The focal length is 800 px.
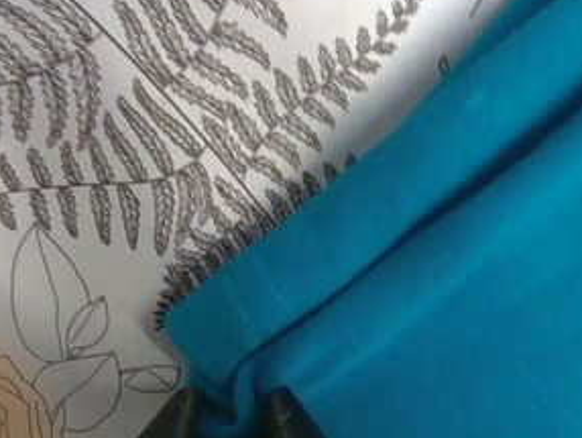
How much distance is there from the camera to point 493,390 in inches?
5.76

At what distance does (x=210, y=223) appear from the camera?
5.56 inches

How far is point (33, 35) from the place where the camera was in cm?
12.8

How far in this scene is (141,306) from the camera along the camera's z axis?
142mm

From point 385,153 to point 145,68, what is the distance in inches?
1.64

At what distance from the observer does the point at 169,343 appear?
0.145 meters

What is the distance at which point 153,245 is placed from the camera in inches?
5.51

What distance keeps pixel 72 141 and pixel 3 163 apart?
12mm

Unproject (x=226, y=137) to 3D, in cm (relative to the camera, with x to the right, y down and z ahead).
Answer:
(-1.1, -1.4, 13.8)

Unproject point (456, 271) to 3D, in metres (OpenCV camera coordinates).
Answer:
(0.028, 0.009, 0.136)

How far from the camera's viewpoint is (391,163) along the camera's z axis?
13.4 cm

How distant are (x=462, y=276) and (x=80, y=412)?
0.074 m

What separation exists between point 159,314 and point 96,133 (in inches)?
1.34

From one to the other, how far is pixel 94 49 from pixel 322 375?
67 mm

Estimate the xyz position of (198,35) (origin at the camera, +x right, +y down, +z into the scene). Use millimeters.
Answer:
(-15, -30, 133)

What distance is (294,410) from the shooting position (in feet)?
0.424

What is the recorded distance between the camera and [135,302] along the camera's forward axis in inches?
5.60

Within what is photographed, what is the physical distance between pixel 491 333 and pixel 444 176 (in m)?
0.031
